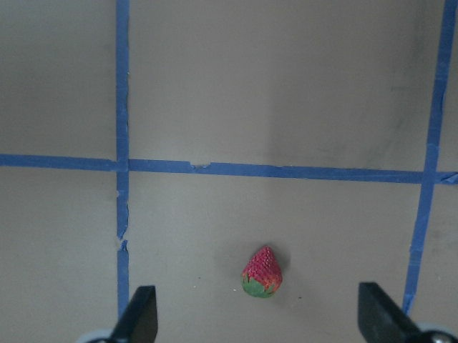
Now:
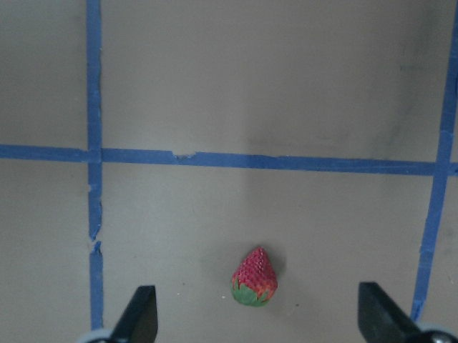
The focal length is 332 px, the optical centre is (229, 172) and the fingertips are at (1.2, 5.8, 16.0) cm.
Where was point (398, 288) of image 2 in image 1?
[391, 283]
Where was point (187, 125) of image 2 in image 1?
[203, 139]
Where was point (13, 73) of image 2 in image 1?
[50, 94]
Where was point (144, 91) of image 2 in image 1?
[166, 110]
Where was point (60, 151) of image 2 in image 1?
[92, 162]
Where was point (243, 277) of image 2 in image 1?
[252, 272]
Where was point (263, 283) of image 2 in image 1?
[269, 277]
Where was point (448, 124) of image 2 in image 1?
[434, 138]
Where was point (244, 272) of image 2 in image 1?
[253, 268]
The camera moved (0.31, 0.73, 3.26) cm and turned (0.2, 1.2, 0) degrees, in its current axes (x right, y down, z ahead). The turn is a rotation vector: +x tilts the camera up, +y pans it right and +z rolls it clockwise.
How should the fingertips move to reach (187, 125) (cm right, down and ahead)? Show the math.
Match in image 1: (203, 139)
Lens distortion: small
Corrected for the turn = (203, 139) rotated by (-0.2, -1.2, 0) degrees = (196, 140)
Disparity in y = 140 - 125 = 15 px
Pixels from centre = 140 - 172 = -32 px
Depth = (focal length * move down - pixels from centre * move ahead) / disparity = (332 * 0.73 - (-32) * 3.26) / 15 = (242.36 - (-104.32)) / 15 = 346.68 / 15 = 23.1 cm
Right of the camera = (x - centre x) * depth / focal length = (187 - 229) * 23.1 / 332 = -2.9 cm
Down from the camera = (y - centre y) * depth / focal length = (125 - 172) * 23.1 / 332 = -3.3 cm
Offset = (right, down, depth) - fingertips = (-2.9, -3.3, 23.1) - (1.2, 5.8, 16.0) = (-4.1, -9.1, 7.1) cm
If I closed now, would that point be between the fingertips? no
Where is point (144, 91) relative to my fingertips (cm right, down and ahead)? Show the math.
Match in image 1: (166, 110)
Lens distortion: small
Corrected for the turn = (166, 110) rotated by (-0.2, -1.2, 0) degrees = (159, 111)
Disparity in y = 111 - 91 = 20 px
Pixels from centre = 111 - 172 = -61 px
Depth = (focal length * move down - pixels from centre * move ahead) / disparity = (332 * 0.73 - (-61) * 3.26) / 20 = (242.36 - (-198.86)) / 20 = 441.22 / 20 = 22.1 cm
Right of the camera = (x - centre x) * depth / focal length = (144 - 229) * 22.1 / 332 = -5.7 cm
Down from the camera = (y - centre y) * depth / focal length = (91 - 172) * 22.1 / 332 = -5.4 cm
Offset = (right, down, depth) - fingertips = (-5.7, -5.4, 22.1) - (1.2, 5.8, 16.0) = (-6.9, -11.2, 6.1) cm
If I closed now, would that point be between the fingertips? no
